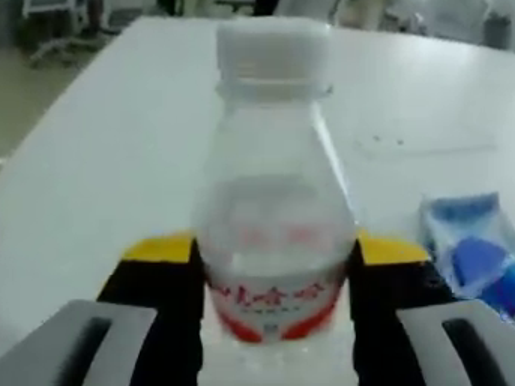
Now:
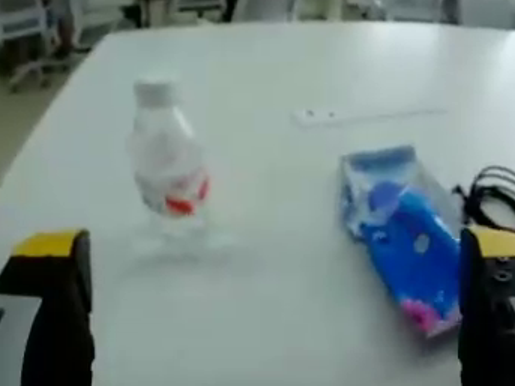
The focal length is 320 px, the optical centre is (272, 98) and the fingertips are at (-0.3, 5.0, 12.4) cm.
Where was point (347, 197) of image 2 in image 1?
[430, 252]
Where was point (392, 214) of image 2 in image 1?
[492, 284]
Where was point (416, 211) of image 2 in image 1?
out of view
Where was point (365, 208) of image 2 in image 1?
[450, 269]
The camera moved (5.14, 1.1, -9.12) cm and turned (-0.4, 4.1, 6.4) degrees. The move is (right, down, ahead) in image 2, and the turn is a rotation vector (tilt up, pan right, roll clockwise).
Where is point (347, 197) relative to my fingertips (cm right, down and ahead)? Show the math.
Match in image 1: (430, 252)
Lens distortion: too large to triangulate
Depth by eye ≈ 33.0 cm
Right of the camera ≈ 8.2 cm
Down from the camera ≈ 10.8 cm
Offset = (right, down, depth) − fingertips = (8.2, 10.8, 33.0) − (-0.3, 5.0, 12.4) = (8.5, 5.8, 20.6) cm
Between the fingers? no
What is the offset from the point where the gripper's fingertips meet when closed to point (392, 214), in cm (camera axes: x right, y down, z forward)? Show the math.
Match in image 1: (492, 284)
Lens distortion: too large to triangulate
Depth by eye ≈ 26.5 cm
Right of the camera ≈ 11.0 cm
Down from the camera ≈ 10.6 cm
Offset = (right, down, depth) − fingertips = (11.0, 10.6, 26.5) − (-0.3, 5.0, 12.4) = (11.3, 5.6, 14.1) cm
Between the fingers? no
